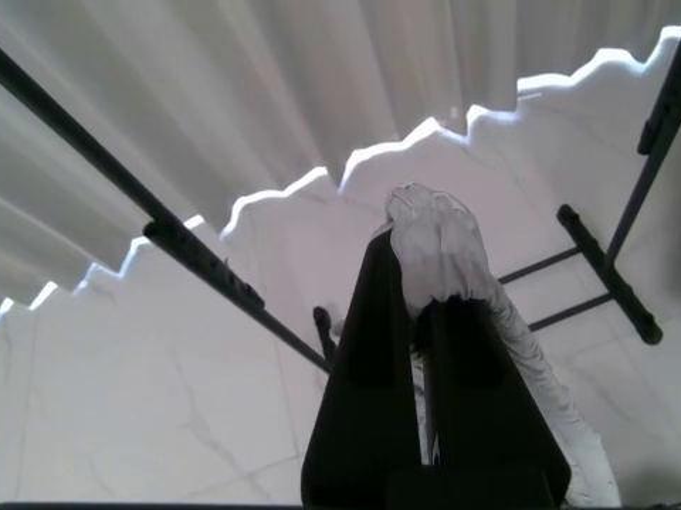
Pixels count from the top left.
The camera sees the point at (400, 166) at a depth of 145.3cm.
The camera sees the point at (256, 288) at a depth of 139.7cm.
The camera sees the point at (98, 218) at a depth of 146.7cm.
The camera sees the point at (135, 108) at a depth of 116.2cm.
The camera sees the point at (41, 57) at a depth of 98.1cm.
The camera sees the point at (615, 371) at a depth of 99.7cm.
